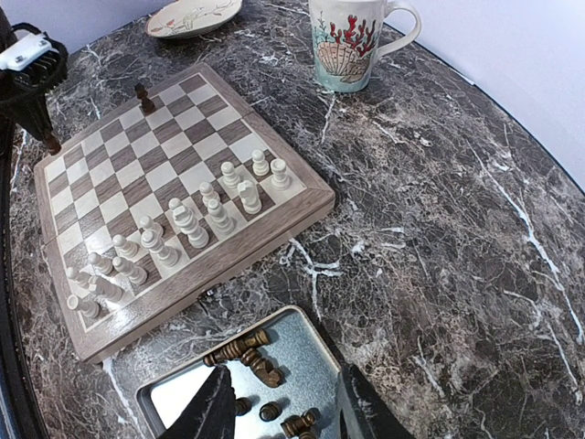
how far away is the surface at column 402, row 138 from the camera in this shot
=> about 13.6 inches
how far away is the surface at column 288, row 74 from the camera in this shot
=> about 16.3 inches
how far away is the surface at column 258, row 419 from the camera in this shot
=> about 8.7 inches
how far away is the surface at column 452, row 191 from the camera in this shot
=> about 12.2 inches
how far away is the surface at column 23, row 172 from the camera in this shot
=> about 14.8 inches
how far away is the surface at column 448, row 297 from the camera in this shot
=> about 10.1 inches
